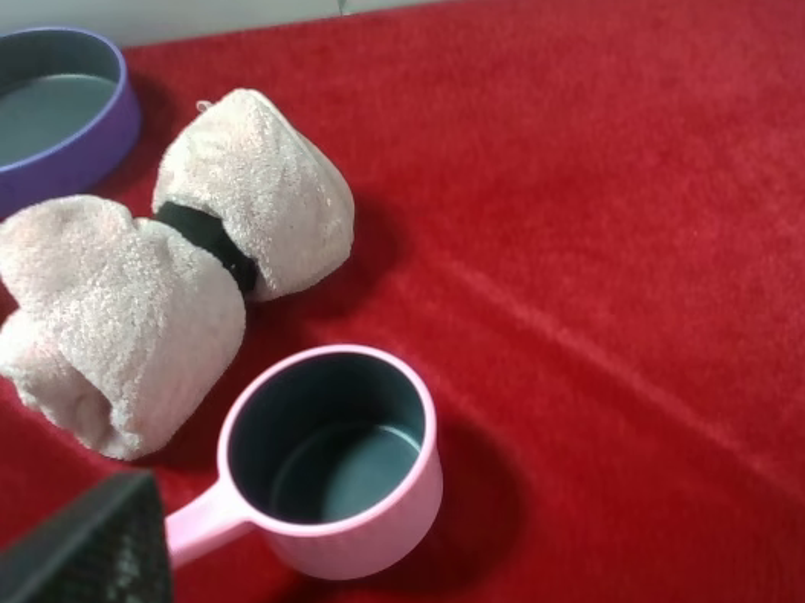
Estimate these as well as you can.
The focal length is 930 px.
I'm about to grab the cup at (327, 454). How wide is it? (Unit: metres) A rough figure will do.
About 0.09m.
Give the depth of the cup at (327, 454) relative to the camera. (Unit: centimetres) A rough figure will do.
About 42cm from the camera.
